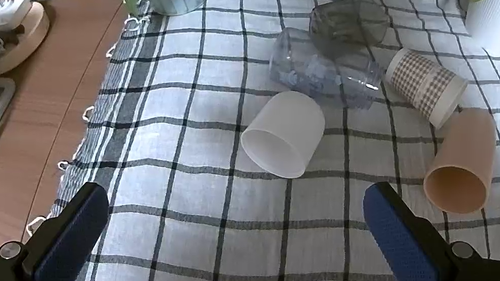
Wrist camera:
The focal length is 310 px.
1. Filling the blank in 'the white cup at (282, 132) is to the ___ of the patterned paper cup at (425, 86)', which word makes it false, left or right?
right
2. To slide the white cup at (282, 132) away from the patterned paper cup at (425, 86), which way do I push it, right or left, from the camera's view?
left
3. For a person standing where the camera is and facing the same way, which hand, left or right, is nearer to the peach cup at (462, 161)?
right
